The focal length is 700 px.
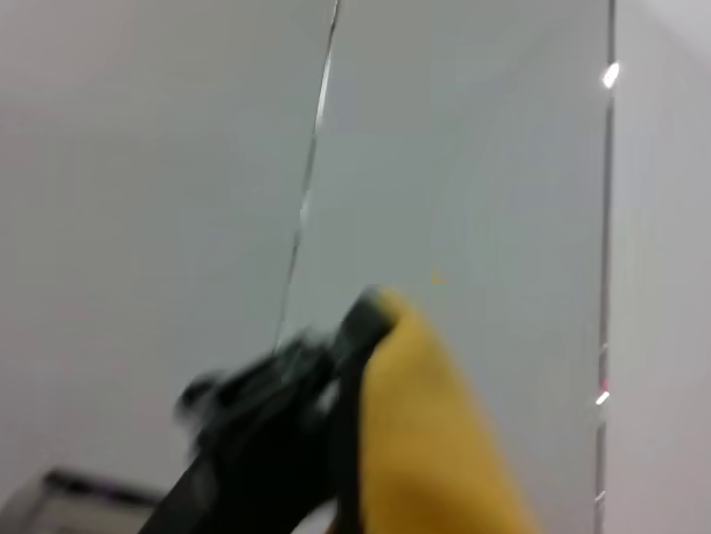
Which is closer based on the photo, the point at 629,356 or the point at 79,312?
the point at 79,312

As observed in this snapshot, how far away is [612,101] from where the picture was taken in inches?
36.82

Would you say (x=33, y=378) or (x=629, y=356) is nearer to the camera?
(x=33, y=378)

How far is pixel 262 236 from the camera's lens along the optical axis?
0.738m

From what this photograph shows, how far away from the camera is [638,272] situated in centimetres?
85.7

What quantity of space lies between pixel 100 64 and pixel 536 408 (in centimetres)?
59.1

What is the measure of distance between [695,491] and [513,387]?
0.668 ft

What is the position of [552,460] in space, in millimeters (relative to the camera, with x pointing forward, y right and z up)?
(789, 219, -216)

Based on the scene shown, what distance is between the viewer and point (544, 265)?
2.758 ft

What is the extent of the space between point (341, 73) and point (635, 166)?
393 mm

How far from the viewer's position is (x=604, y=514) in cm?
81.2

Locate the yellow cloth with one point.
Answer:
(432,464)

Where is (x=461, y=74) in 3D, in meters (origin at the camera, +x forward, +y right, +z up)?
(0.850, 0.127, 0.231)

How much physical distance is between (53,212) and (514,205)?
50.2 centimetres

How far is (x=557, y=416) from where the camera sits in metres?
0.807

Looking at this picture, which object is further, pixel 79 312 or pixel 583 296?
pixel 583 296

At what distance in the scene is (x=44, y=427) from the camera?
0.638 m

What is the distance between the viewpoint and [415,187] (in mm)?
799
